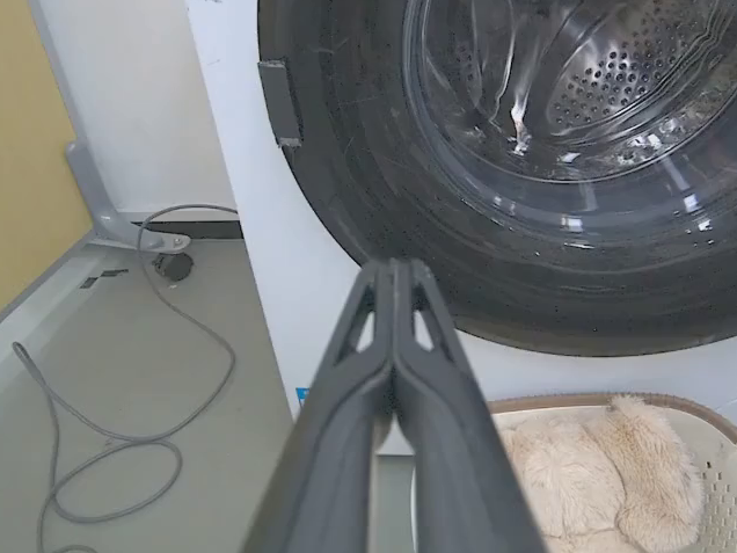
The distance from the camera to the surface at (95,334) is 100.2 cm.
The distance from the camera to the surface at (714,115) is 43.8 cm.
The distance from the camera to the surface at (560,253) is 47.2 cm.
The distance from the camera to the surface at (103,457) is 78.2 cm.
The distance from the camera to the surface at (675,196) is 45.5 cm.
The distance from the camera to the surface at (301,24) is 37.0 cm.
